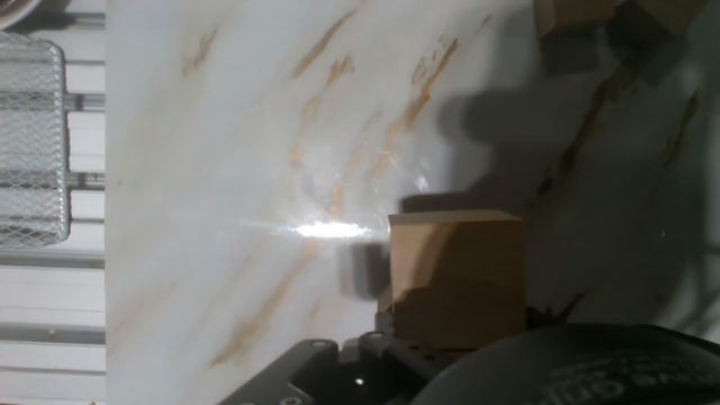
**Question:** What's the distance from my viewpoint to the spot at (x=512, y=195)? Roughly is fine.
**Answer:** 29 centimetres.

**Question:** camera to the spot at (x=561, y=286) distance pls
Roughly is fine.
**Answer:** 29 centimetres.

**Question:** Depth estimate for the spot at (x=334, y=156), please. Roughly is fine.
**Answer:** 29 centimetres.

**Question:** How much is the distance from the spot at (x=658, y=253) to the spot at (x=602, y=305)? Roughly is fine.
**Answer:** 4 centimetres.

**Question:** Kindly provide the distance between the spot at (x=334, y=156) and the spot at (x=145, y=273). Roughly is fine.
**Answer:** 13 centimetres.

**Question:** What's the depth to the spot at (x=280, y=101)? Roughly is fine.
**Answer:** 29 centimetres.

